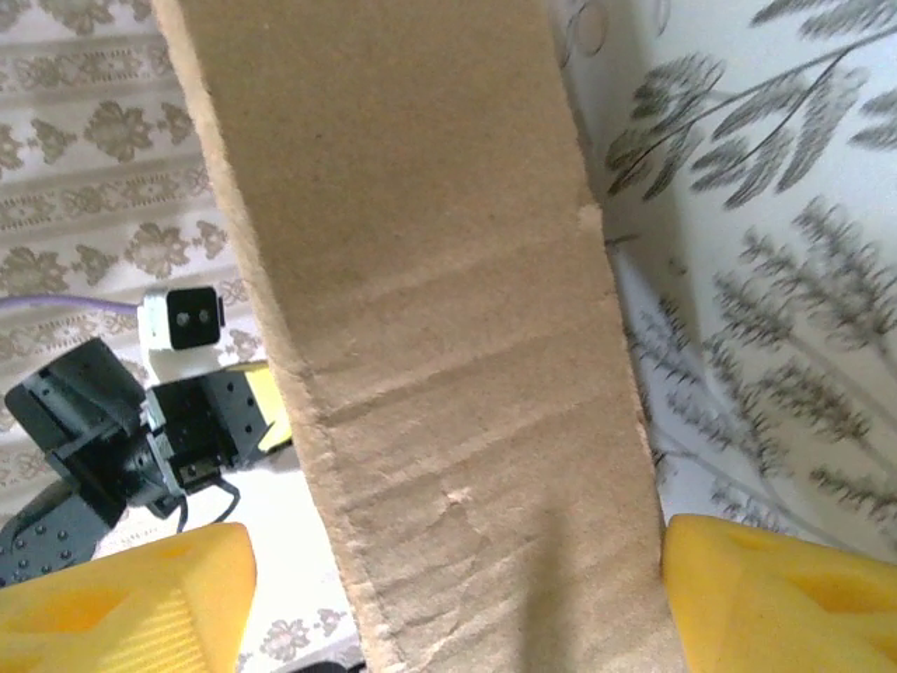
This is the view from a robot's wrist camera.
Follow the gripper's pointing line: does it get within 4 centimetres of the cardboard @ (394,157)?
No.
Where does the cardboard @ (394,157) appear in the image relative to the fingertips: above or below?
Above.
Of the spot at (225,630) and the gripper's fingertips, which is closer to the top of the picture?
The gripper's fingertips.
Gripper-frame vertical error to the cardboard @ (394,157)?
Up 6.2 centimetres.
